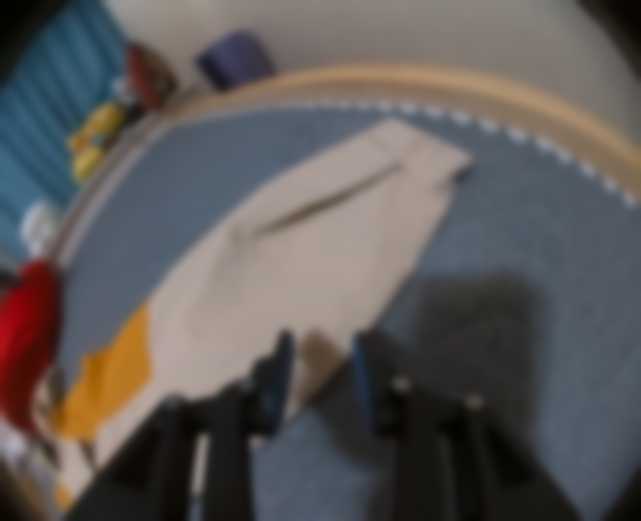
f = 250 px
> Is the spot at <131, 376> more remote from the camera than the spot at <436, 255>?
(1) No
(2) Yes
2
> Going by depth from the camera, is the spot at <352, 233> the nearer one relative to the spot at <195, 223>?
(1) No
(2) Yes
2
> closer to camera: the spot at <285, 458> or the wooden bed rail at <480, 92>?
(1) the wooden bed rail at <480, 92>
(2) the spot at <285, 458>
2
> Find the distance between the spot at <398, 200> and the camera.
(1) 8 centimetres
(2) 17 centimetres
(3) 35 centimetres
2
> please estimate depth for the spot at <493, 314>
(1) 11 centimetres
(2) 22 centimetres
1
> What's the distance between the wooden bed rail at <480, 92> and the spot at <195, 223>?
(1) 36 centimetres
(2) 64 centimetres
1
